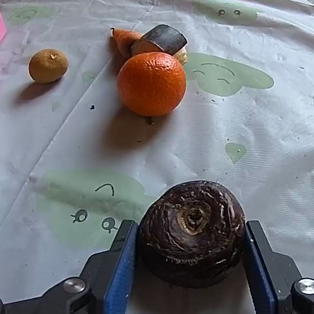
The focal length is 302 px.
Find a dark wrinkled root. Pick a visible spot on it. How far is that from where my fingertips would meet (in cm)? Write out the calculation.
Where the fingertips would meet: pixel (191, 233), depth ≈ 12.9 cm
Dark wrinkled root: pixel (191, 238), depth ≈ 10.7 cm
Ahead = object depth - fingertip depth = 10.7 - 12.9 = -2.2 cm
Right of the fingertips ≈ 0.0 cm
Down from the fingertips ≈ -0.4 cm
Total distance = sqrt(ahead^2 + right^2 + down^2) = sqrt((-2.2)^2 + 0.0^2 + (-0.4)^2) = 2.2 cm
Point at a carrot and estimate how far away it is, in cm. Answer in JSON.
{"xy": [125, 36], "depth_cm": 20.8}
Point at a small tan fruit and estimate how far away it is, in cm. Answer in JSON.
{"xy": [48, 66], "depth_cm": 18.7}
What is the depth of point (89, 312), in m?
0.071
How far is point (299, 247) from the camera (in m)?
0.123
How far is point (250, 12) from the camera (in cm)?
25.9
